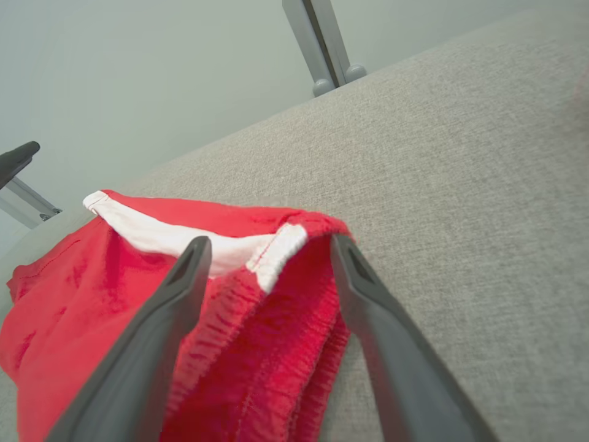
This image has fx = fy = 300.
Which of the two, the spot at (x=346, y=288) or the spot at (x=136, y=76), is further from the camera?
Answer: The spot at (x=136, y=76) lies farther out.
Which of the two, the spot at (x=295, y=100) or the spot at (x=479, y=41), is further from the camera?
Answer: The spot at (x=295, y=100) lies farther out.
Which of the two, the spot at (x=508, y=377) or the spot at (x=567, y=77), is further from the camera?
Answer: The spot at (x=567, y=77) lies farther out.
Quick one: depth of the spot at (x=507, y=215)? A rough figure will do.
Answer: Roughly 5 inches from the viewpoint.
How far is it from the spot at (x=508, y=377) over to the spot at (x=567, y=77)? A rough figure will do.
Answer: Somewhere around 7 inches.
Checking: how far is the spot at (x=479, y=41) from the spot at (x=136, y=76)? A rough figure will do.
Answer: I get 26 inches.
